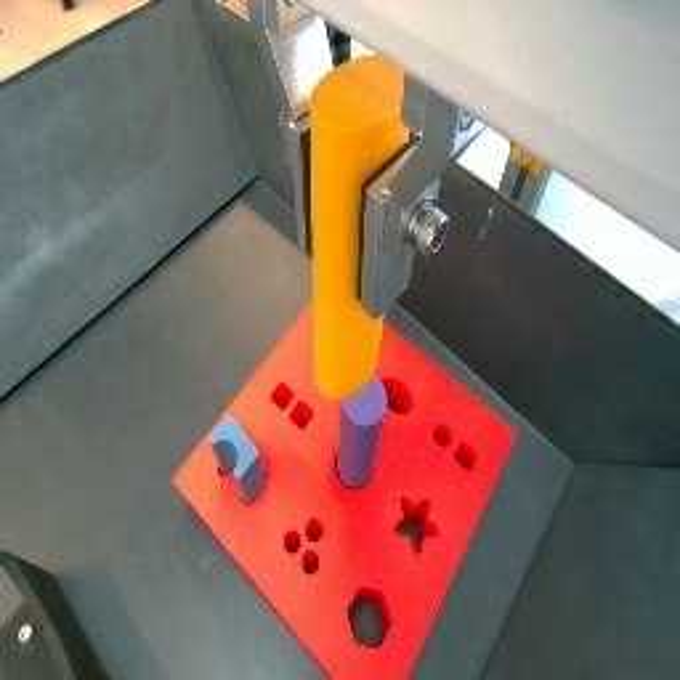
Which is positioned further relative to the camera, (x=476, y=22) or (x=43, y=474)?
(x=43, y=474)

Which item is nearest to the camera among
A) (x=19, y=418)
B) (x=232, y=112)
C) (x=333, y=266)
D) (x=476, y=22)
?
(x=476, y=22)

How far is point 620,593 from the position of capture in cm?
32.9

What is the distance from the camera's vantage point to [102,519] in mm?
406

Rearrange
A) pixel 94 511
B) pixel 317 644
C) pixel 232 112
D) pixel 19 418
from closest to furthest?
pixel 317 644, pixel 94 511, pixel 19 418, pixel 232 112

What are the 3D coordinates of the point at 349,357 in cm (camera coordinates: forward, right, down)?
(17.1, 0.7, 0.5)

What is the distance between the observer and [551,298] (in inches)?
15.41

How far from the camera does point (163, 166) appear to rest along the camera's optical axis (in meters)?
0.538

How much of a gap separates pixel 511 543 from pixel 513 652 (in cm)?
7.6

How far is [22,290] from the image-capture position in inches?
18.13

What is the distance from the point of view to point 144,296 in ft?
1.708

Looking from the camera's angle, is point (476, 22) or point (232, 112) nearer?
point (476, 22)

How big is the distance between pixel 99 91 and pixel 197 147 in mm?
122

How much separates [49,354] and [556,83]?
1.801 feet

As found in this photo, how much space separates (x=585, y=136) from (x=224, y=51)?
1.907ft

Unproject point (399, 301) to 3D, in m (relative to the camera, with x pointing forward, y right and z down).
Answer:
(0.517, 0.084, -0.036)

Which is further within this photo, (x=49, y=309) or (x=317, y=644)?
(x=49, y=309)

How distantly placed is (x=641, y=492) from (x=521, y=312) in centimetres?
16.0

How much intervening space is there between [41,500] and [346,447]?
12.65 inches

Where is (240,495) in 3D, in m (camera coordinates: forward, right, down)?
(0.368, -0.082, 0.104)

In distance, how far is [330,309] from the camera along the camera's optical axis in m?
0.156

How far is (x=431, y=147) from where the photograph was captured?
10.6cm

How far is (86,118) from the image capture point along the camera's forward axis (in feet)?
1.617
